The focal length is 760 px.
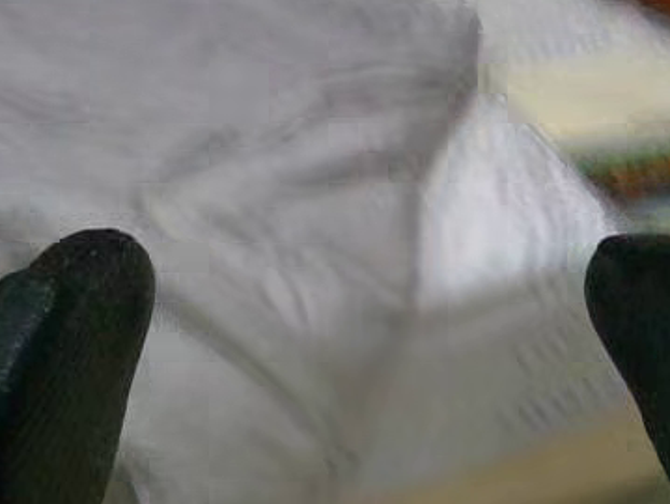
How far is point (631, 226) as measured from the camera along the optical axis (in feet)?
2.01

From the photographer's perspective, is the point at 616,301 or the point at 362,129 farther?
the point at 362,129

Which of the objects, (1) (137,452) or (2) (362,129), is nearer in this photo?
(1) (137,452)

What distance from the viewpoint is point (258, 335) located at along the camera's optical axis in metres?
0.48

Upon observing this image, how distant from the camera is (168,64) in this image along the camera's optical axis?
81.4cm

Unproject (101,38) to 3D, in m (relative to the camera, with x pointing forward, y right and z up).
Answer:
(0.865, -0.272, 0.249)

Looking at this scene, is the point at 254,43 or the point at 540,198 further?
the point at 254,43

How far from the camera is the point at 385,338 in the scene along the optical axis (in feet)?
1.77

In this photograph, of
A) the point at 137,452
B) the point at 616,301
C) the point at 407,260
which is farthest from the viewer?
the point at 407,260

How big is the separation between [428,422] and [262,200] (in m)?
0.23

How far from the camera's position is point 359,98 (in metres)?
0.64

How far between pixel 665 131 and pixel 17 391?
0.74 meters

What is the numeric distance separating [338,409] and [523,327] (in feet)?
0.59

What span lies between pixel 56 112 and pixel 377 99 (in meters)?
0.33

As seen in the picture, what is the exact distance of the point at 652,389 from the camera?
0.300ft

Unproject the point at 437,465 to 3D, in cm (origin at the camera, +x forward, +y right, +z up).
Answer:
(66.0, 8.8, -18.2)

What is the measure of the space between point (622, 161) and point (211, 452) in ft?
1.45

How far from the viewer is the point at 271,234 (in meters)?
0.53

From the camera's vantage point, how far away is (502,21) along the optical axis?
93.0cm

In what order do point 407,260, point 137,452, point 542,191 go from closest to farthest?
point 137,452 < point 407,260 < point 542,191

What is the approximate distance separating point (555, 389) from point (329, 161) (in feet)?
0.94

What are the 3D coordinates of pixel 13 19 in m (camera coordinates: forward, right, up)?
(0.898, -0.391, 0.282)

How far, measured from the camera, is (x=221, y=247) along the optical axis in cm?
51.8
